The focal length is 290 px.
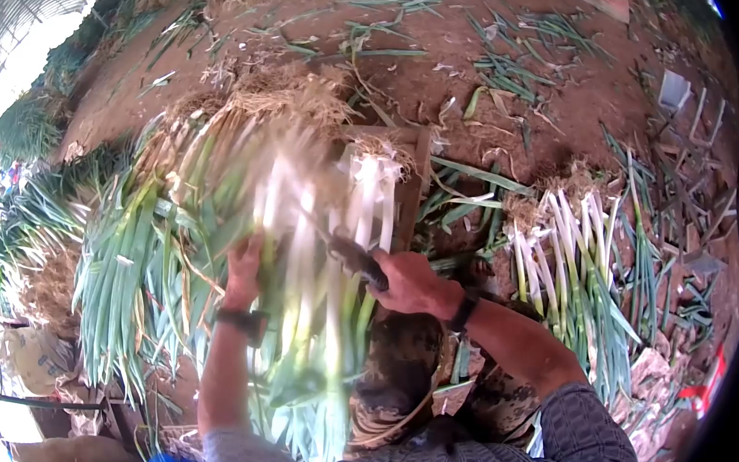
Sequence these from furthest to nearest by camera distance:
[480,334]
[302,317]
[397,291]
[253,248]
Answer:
[302,317], [253,248], [397,291], [480,334]

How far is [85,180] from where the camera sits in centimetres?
114.4

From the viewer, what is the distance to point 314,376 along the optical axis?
56.6 centimetres

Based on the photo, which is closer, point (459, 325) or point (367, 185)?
point (459, 325)

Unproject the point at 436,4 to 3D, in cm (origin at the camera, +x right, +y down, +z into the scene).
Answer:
(44.9, -124.9, 123.8)

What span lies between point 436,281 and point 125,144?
2.084 m

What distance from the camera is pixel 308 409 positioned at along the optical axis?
1.892 feet

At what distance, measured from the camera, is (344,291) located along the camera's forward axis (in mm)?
537

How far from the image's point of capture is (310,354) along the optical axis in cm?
56.5

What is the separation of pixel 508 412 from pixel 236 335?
0.468 metres

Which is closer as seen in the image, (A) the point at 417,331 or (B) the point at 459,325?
(B) the point at 459,325

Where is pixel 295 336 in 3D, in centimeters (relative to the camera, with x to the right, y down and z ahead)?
(-14.4, 21.9, 55.1)

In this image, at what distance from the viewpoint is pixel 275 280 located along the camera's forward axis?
53.0cm

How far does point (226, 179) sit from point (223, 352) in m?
0.427

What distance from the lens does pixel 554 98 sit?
996 mm

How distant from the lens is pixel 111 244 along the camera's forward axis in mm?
524

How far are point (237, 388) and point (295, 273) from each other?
9.57 inches

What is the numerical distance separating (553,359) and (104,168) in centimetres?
231.0

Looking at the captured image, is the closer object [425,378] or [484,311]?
[484,311]

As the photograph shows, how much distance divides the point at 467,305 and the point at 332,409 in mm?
363

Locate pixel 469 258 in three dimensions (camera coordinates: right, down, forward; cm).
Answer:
(31.8, 9.0, 87.5)

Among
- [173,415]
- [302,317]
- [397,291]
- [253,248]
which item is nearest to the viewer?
[397,291]

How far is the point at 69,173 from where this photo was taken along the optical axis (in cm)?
106.9
